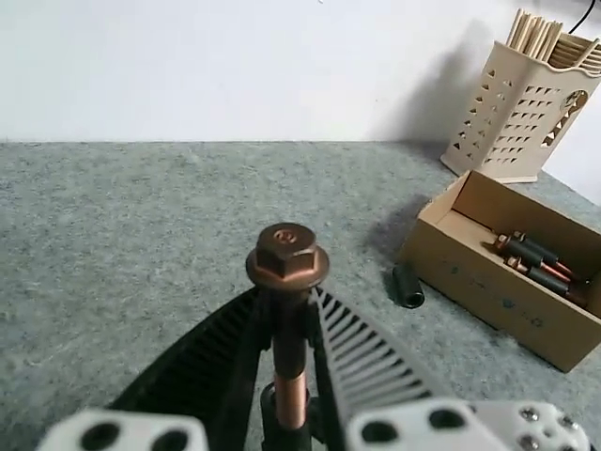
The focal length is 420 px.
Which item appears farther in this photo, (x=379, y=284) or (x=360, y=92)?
(x=360, y=92)

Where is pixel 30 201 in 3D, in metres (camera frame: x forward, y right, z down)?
(0.317, -0.201, -0.018)

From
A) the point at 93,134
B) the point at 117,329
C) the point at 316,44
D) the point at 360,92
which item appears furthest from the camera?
the point at 360,92

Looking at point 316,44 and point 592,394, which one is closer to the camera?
point 592,394

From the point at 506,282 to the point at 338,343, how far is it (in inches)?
9.93

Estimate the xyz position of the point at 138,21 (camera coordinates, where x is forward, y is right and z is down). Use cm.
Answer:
(36.0, -13.7, -17.3)

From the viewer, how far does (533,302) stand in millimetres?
302

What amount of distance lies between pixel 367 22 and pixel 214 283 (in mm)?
335

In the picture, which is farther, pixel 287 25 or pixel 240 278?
pixel 287 25

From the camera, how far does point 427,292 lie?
344mm

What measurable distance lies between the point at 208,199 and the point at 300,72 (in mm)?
186

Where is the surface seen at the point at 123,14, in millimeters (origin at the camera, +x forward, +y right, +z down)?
(352, -147, -175)

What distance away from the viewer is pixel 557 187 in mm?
602

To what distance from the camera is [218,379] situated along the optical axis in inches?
3.71

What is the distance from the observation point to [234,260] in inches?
12.56

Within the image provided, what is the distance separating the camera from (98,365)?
8.95 inches

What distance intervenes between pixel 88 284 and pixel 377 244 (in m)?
0.234

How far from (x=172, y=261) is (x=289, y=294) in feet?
0.688

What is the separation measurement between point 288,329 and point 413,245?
0.250m

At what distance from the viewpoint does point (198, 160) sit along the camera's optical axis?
0.421 meters

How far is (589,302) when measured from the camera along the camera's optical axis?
37.1 centimetres

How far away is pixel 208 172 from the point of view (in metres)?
0.407

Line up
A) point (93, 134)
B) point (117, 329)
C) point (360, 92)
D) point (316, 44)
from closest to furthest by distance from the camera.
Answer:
point (117, 329), point (93, 134), point (316, 44), point (360, 92)
